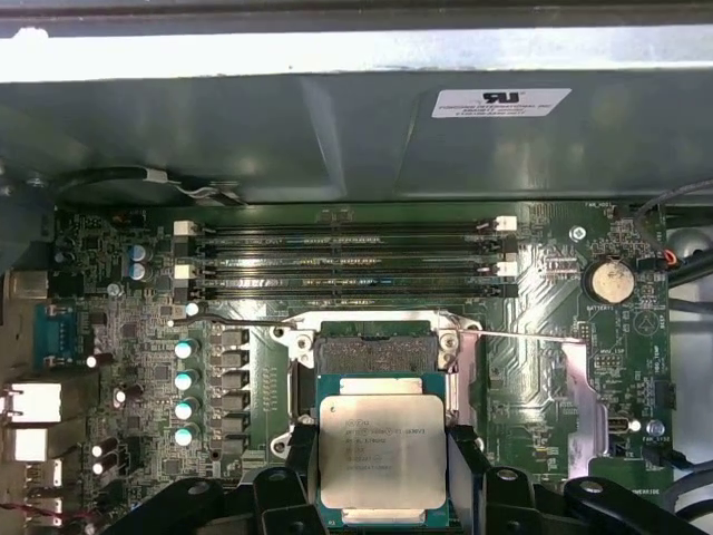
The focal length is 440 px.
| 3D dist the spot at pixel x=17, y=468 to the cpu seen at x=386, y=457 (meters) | 0.169 |
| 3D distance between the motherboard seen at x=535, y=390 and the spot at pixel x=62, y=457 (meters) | 0.224 |
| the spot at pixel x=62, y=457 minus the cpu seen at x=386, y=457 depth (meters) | 0.052 |
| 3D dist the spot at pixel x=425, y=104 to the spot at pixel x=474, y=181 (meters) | 0.086 |
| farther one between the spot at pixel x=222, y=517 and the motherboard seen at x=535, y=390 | motherboard seen at x=535, y=390 |
